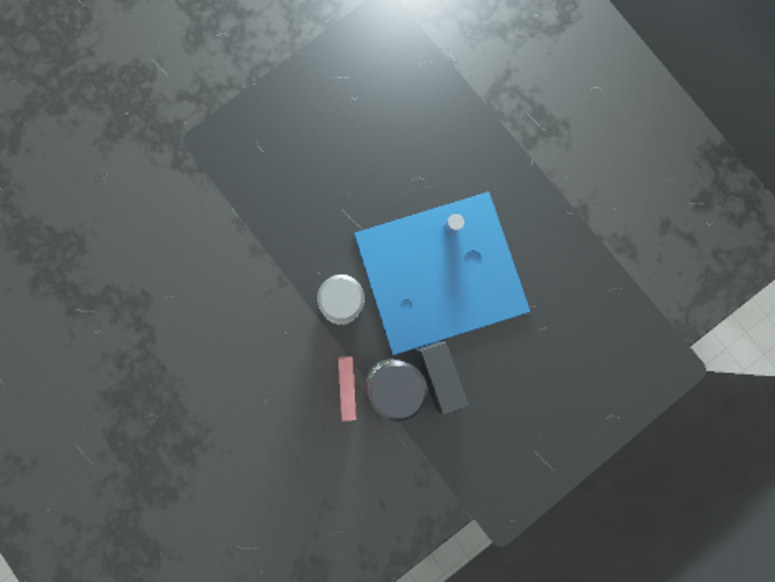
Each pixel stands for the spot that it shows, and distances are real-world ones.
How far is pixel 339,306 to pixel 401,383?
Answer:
11 centimeters.
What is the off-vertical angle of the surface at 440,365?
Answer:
90°.
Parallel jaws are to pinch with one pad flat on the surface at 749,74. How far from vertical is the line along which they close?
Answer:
90°.
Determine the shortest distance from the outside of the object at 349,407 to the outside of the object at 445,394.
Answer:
8 centimeters.
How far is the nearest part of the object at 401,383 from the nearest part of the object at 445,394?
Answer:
1 centimeter.
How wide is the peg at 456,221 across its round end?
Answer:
2 centimeters.
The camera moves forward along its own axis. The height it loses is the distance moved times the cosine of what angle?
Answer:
5°.
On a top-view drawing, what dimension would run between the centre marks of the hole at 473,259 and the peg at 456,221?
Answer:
5 centimeters.
